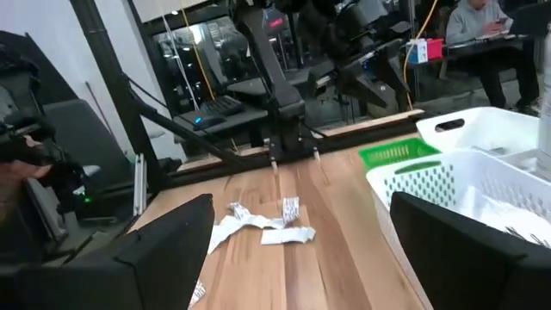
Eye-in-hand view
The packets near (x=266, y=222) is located 37cm from the end effector's fingertips.
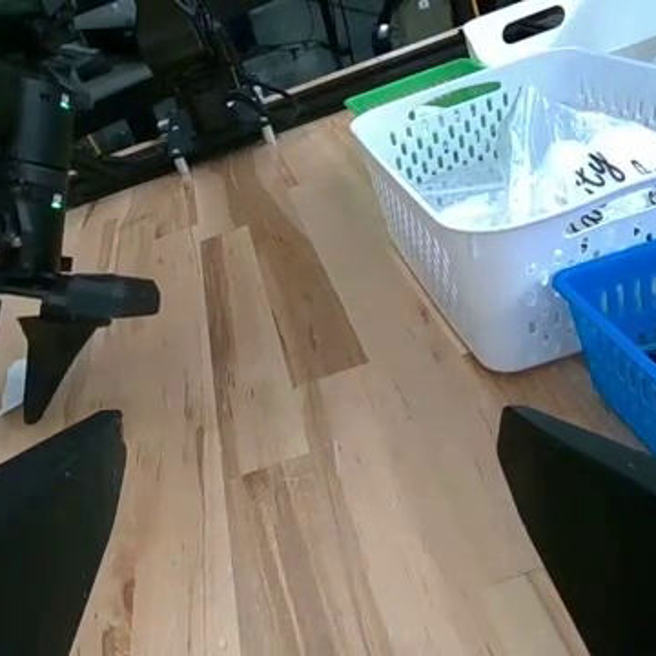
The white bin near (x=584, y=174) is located 21cm from the end effector's fingertips.
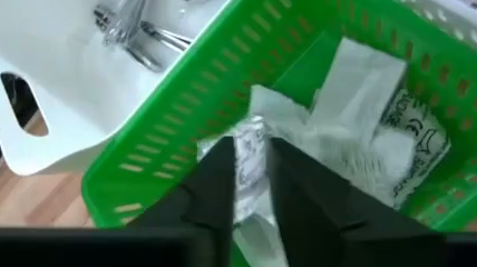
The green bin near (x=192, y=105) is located 8cm from the end effector's fingertips.
